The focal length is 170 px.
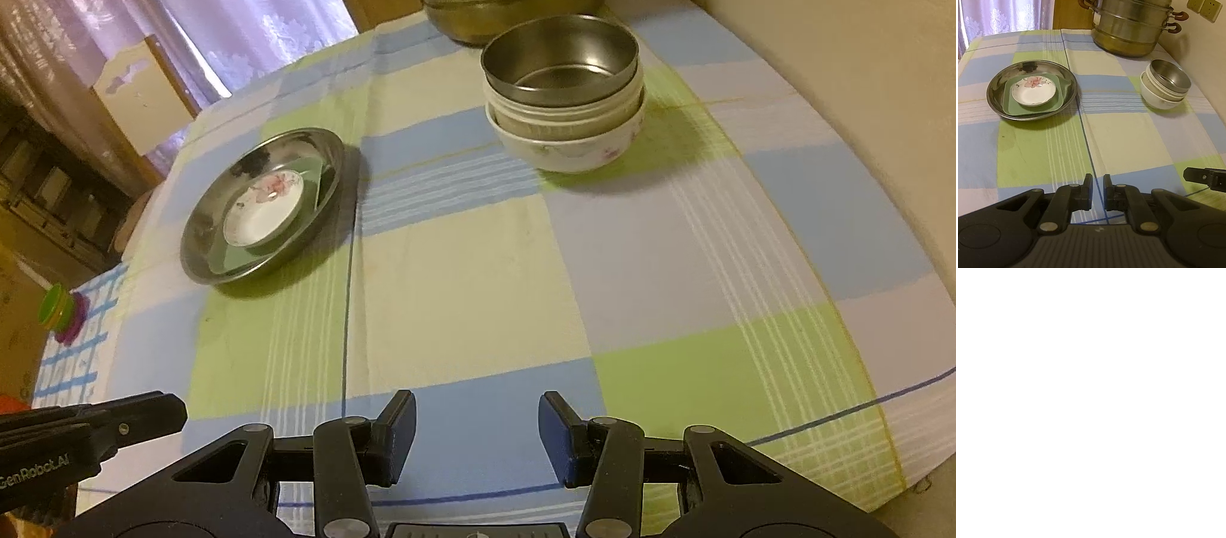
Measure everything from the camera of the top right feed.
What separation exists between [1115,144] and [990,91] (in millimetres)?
310

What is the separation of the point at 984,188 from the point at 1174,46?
2.780ft

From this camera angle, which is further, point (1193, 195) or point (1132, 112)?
point (1132, 112)

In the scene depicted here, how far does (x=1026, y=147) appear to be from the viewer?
0.317 meters

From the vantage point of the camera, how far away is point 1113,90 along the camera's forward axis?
45.1cm

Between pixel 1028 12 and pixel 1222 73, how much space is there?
1.535 metres

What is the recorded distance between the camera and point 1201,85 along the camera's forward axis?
21.58 inches

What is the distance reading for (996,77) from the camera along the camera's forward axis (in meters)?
0.368

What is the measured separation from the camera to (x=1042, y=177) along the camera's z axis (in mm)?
290

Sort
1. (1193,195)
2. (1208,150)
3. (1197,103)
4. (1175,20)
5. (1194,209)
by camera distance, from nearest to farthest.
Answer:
1. (1194,209)
2. (1193,195)
3. (1208,150)
4. (1197,103)
5. (1175,20)

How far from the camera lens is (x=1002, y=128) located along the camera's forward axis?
1.090 feet

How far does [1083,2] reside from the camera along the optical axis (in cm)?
49.8

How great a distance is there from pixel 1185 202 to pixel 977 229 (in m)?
0.098

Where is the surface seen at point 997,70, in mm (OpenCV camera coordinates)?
(-288, -192, 437)

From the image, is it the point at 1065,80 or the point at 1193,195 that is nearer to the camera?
the point at 1193,195

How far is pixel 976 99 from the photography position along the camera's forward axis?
1.191 feet

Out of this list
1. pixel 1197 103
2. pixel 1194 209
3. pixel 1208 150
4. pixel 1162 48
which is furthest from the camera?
pixel 1162 48

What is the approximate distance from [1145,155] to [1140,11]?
1.393 feet

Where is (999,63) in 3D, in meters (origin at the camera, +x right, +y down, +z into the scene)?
(-0.297, -0.223, 0.457)

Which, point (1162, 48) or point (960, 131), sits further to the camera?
point (1162, 48)

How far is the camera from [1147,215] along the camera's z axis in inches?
2.66

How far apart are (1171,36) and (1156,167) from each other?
65.1 centimetres

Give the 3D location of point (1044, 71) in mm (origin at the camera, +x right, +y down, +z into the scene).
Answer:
(-129, -167, 431)
